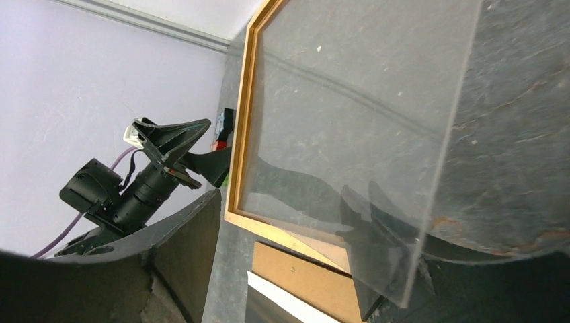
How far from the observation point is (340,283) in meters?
0.22

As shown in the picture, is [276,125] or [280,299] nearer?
[280,299]

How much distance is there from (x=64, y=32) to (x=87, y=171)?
0.44 m

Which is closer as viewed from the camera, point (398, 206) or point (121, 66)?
point (398, 206)

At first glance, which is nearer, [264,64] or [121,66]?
[264,64]

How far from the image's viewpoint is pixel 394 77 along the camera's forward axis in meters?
0.20

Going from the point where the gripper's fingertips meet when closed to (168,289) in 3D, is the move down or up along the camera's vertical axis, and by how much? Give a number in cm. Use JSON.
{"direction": "down", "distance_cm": 1.9}

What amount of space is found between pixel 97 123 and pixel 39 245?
0.988 feet

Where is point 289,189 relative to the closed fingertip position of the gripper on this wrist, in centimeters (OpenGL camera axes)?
(0.8, -1.3, -16.9)

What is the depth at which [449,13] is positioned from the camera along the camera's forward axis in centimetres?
16.9

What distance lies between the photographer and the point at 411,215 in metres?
0.17

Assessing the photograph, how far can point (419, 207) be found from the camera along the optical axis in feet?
0.55

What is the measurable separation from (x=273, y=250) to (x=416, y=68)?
230 mm

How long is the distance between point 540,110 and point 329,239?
0.506 feet

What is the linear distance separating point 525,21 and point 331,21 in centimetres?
18.2

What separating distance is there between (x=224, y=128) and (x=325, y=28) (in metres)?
0.32

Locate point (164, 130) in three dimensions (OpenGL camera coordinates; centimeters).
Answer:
(-17.1, 4.6, -41.7)

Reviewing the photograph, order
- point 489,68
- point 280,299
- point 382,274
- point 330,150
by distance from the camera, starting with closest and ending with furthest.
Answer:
1. point 382,274
2. point 489,68
3. point 330,150
4. point 280,299

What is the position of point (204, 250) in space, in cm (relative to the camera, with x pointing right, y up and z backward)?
(-3.2, -3.5, -11.6)

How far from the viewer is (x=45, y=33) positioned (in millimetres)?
628

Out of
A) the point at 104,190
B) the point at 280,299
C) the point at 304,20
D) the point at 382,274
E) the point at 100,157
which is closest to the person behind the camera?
the point at 382,274

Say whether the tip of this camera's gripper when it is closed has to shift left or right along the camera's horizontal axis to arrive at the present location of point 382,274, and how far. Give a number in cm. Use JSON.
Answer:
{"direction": "right", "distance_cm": 3.1}

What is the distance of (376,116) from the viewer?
0.21 metres

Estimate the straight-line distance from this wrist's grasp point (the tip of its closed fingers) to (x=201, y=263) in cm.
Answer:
5.3

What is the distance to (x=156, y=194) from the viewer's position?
43.5cm

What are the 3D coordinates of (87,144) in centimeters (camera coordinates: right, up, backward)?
(-46.1, 4.3, -67.8)

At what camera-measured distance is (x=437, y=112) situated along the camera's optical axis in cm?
16.7
